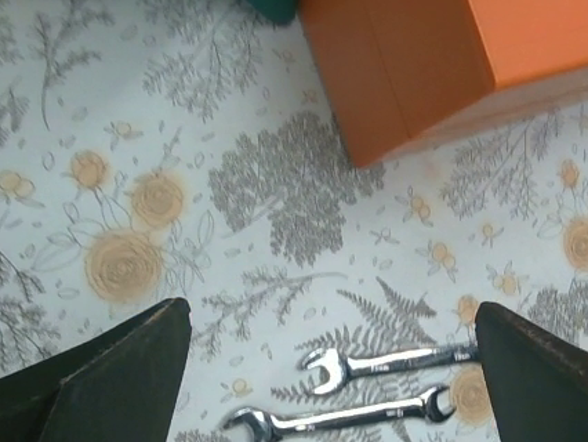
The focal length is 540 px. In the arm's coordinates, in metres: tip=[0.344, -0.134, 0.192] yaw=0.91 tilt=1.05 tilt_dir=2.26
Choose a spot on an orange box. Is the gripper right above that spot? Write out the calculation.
Orange box: at (453, 22)
Spot straight below the gripper: (225, 316)
Error right in the image ≈ 0.063 m
Error up in the image ≈ 0.119 m
Image right, in the arm's axes = (cos(yaw), sin(yaw)) = (cos(0.91), sin(0.91)) = (0.614, 0.790)
Image up, in the arm's axes = (-sin(yaw), cos(yaw)) = (-0.790, 0.614)
Move = error right × image right + error up × image up = 0.063 × (0.614, 0.790) + 0.119 × (-0.790, 0.614) = (-0.055, 0.123) m
New position = tip + move = (0.344, -0.134) + (-0.055, 0.123) = (0.289, -0.011) m
Distance to move = √((-0.055)² + 0.123²) = 0.135 m
Lined up (within 0.02 m)? 0.135 ≥ 0.02, so no
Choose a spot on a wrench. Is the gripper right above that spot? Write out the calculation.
Wrench: at (269, 428)
Spot straight below the gripper: (225, 316)
Error right in the image ≈ 0.027 m
Error up in the image ≈ -0.064 m
Image right, in the arm's axes = (cos(yaw), sin(yaw)) = (cos(0.91), sin(0.91)) = (0.614, 0.790)
Image up, in the arm's axes = (-sin(yaw), cos(yaw)) = (-0.790, 0.614)
Move = error right × image right + error up × image up = 0.027 × (0.614, 0.790) + (-0.064) × (-0.790, 0.614) = (0.067, -0.018) m
New position = tip + move = (0.344, -0.134) + (0.067, -0.018) = (0.411, -0.152) m
Distance to move = √(0.067² + (-0.018)²) = 0.069 m
Lined up (within 0.02 m)? 0.069 ≥ 0.02, so no
